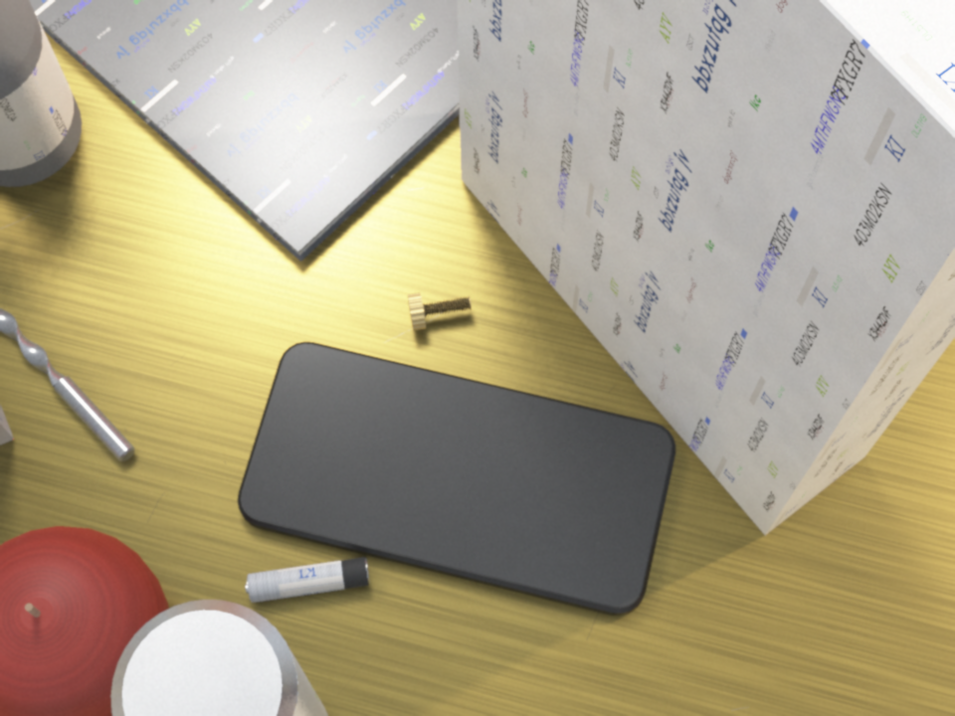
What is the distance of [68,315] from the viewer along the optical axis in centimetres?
64.6

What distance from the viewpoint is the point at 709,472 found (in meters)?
0.623

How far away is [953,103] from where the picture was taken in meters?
0.343

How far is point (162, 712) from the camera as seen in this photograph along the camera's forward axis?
0.459m

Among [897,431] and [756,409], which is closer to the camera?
[756,409]

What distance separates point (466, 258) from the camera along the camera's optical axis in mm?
654

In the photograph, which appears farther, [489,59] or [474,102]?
[474,102]

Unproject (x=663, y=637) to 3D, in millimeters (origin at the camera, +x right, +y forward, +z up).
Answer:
(68, 600, -103)

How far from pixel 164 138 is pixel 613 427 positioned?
0.221 metres

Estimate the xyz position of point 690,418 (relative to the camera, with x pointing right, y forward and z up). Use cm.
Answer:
(7.9, 60.3, -2.2)

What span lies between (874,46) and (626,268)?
220 millimetres

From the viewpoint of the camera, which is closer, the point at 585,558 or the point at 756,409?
the point at 756,409

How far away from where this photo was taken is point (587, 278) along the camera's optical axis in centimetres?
60.6

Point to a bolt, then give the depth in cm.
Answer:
(433, 308), 63.7 cm

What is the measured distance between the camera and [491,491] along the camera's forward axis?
24.08 inches

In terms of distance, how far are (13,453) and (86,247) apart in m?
0.089

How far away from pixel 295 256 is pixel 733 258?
22.9 cm

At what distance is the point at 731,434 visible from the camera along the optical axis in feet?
1.887
